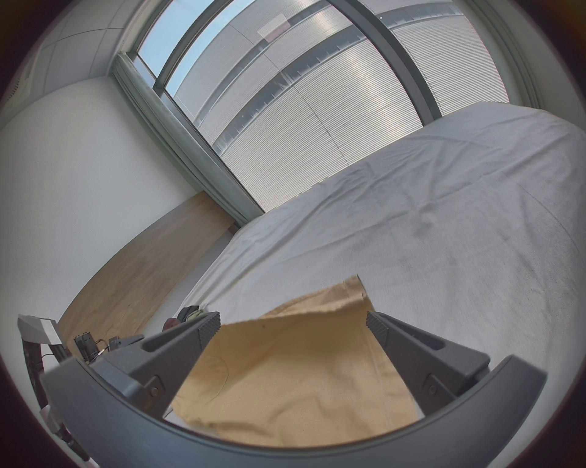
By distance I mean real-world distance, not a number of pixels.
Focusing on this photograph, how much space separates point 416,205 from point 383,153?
1.679ft

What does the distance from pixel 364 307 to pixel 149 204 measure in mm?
1343

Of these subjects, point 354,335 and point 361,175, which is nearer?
point 354,335

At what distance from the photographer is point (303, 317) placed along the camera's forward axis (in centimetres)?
19.1

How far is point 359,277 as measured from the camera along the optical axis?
239 millimetres

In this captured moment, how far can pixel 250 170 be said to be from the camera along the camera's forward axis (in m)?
1.15

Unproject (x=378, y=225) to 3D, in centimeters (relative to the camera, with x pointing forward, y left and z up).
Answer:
(29.9, -17.6, 1.8)

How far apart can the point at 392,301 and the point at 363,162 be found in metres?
0.72

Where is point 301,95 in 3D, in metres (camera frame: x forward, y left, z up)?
(0.779, -0.054, 0.858)

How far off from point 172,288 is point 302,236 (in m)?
0.87

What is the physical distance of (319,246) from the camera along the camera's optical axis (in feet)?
1.26

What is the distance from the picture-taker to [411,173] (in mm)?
354

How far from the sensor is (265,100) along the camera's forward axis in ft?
2.77

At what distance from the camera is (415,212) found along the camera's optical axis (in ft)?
0.83

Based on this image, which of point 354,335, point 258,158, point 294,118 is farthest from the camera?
point 258,158

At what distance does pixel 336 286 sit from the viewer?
24.5 cm

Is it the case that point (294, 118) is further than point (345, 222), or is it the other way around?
point (294, 118)

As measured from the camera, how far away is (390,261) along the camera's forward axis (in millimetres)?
219

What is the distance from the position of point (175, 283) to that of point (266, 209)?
866 millimetres

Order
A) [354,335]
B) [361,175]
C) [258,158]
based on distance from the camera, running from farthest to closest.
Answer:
[258,158], [361,175], [354,335]

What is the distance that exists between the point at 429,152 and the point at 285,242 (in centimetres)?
56.3

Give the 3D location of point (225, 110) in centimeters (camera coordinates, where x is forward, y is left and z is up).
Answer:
(93.3, 50.1, 92.4)

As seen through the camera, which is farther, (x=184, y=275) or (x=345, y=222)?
(x=184, y=275)
